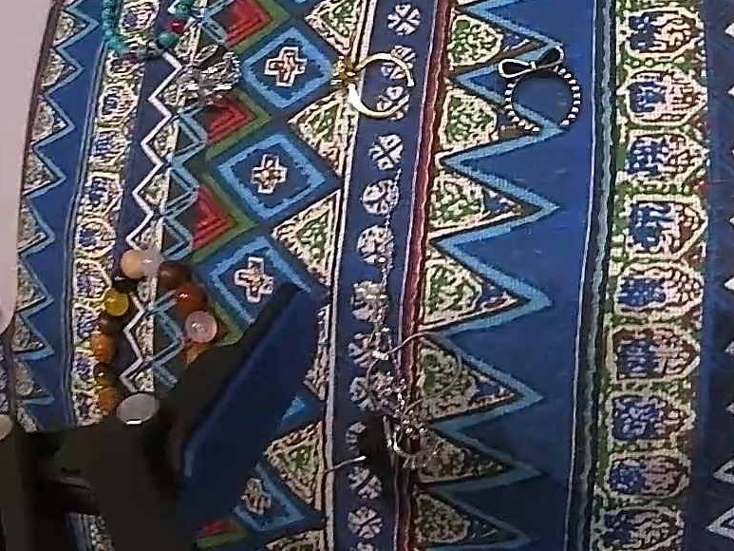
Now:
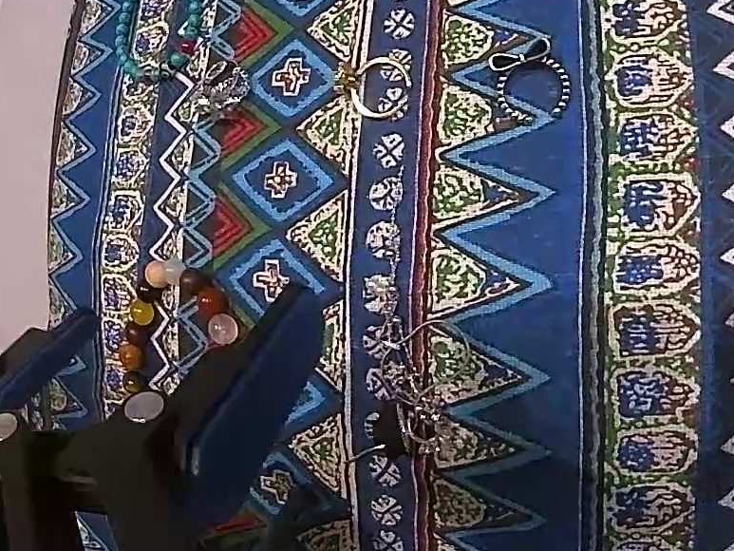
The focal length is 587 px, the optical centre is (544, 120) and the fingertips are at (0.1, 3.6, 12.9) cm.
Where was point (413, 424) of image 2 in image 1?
[398, 437]
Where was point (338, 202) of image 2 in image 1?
[329, 202]
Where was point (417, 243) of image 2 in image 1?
[411, 251]
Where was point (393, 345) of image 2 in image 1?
[381, 355]
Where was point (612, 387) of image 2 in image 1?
[607, 409]
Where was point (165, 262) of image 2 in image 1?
[143, 252]
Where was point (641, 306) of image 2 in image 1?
[641, 329]
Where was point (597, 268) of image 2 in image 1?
[599, 288]
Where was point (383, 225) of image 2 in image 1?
[376, 230]
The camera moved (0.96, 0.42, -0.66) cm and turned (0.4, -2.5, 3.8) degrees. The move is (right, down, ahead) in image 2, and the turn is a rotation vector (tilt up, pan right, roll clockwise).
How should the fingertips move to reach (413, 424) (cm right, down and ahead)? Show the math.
Match in image 1: (398, 437)
Lens distortion: significant, but it mostly cancels in the depth
Corrected for the turn = (398, 437) rotated by (-0.4, 2.5, -3.8) degrees = (446, 448)
Shift in x = 446 - 413 = 33 px
Pixels from centre = 446 - 544 = -98 px
Depth = (focal length · move right - pixels from centre · move ahead) / shift = (587 · 0.96 - (-98) · (-0.66)) / 33 = (563.52 - 64.68) / 33 = 498.84 / 33 = 15.1 cm
Right of the camera ≈ -3.8 cm
Down from the camera ≈ 8.8 cm
From the fingertips = (right, down, depth) - fingertips = (-3.8, 8.8, 15.1) - (0.1, 3.6, 12.9) = (-3.9, 5.2, 2.2) cm
Is that point where the fingertips would close? no
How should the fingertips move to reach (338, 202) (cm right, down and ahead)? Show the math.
Match in image 1: (329, 202)
Lens distortion: small
Corrected for the turn = (329, 202) rotated by (-0.4, 2.5, -3.8) degrees = (363, 218)
Shift in x = 363 - 338 = 25 px
Pixels from centre = 363 - 544 = -181 px
Depth = (focal length · move right - pixels from centre · move ahead) / shift = (587 · 0.96 - (-181) · (-0.66)) / 25 = (563.52 - 119.46) / 25 = 444.06 / 25 = 17.8 cm
Right of the camera ≈ -6.6 cm
Down from the camera ≈ 2.6 cm
From the fingertips = (right, down, depth) - fingertips = (-6.6, 2.6, 17.8) - (0.1, 3.6, 12.9) = (-6.7, -1.0, 4.9) cm
Is that point where the fingertips would close? no
